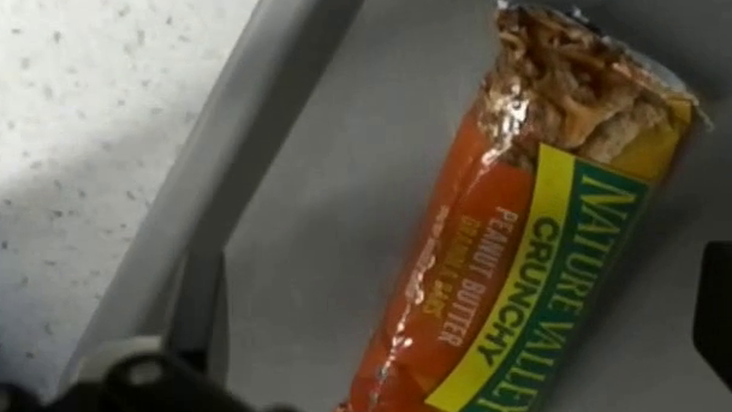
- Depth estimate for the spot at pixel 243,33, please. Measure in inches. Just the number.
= 7.6
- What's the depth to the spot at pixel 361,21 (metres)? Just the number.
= 0.205
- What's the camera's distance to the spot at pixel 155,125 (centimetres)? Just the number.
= 21.7
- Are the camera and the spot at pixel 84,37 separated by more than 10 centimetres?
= yes
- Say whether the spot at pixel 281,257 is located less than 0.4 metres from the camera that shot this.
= yes
